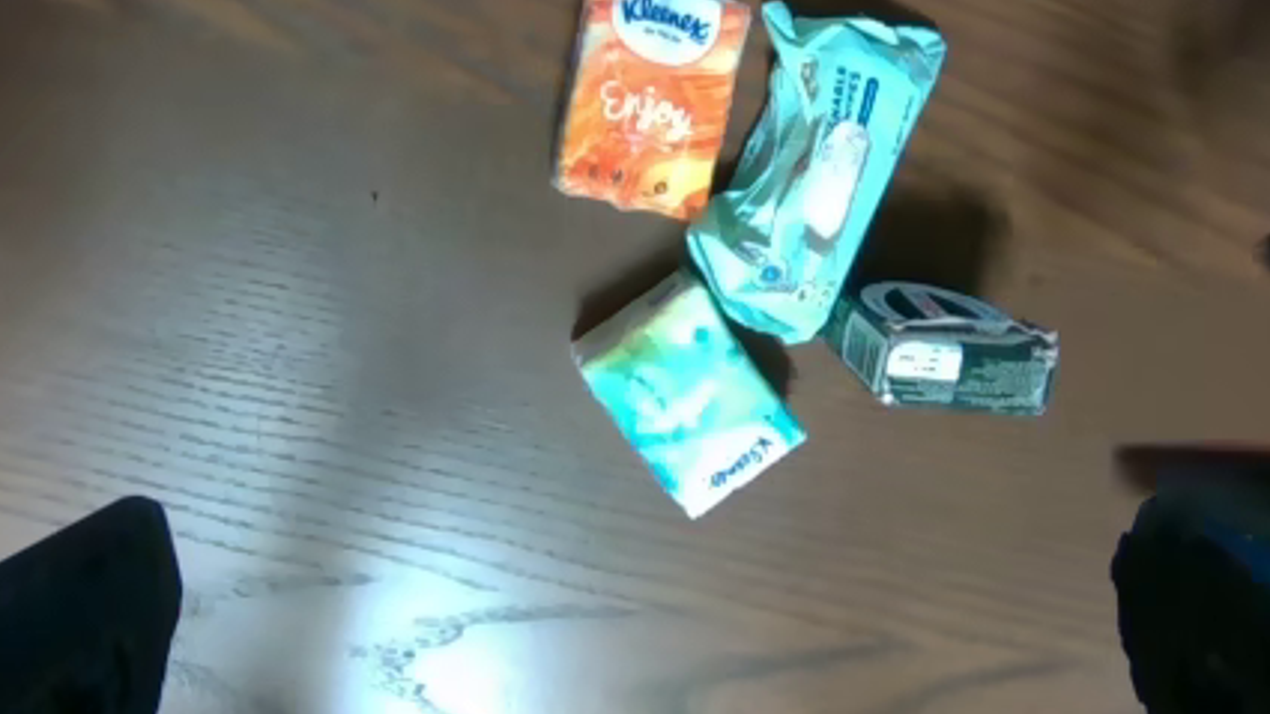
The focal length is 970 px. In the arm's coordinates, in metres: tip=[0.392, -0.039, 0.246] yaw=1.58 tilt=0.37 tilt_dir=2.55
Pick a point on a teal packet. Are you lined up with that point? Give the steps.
Teal packet: at (781, 228)
Spot straight below the gripper: (480, 199)
Error right in the image ≈ 0.099 m
Error up in the image ≈ -0.008 m
Image right, in the arm's axes = (cos(yaw), sin(yaw)) = (cos(1.58), sin(1.58)) = (-0.009, 1.000)
Image up, in the arm's axes = (-sin(yaw), cos(yaw)) = (-1.000, -0.009)
Move = error right * image right + error up * image up = 0.099 * (-0.009, 1.000) + (-0.008) * (-1.000, -0.009) = (0.007, 0.099) m
Target = tip + move = (0.392, -0.039) + (0.007, 0.099) = (0.399, 0.060) m
Length of the move = sqrt(0.007^2 + 0.099^2) = 0.099 m
Lined up (within 0.02 m)? 0.099 >= 0.02, so no
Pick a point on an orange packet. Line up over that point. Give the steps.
Orange packet: at (661, 37)
Spot straight below the gripper: (480, 199)
Error right in the image ≈ 0.058 m
Error up in the image ≈ 0.055 m
Image right, in the arm's axes = (cos(yaw), sin(yaw)) = (cos(1.58), sin(1.58)) = (-0.009, 1.000)
Image up, in the arm's axes = (-sin(yaw), cos(yaw)) = (-1.000, -0.009)
Move = error right * image right + error up * image up = 0.058 * (-0.009, 1.000) + 0.055 * (-1.000, -0.009) = (-0.056, 0.058) m
Target = tip + move = (0.392, -0.039) + (-0.056, 0.058) = (0.336, 0.019) m
Length of the move = sqrt((-0.056)^2 + 0.058^2) = 0.081 m
Lined up to begin with (within 0.02 m)? 0.081 >= 0.02, so no
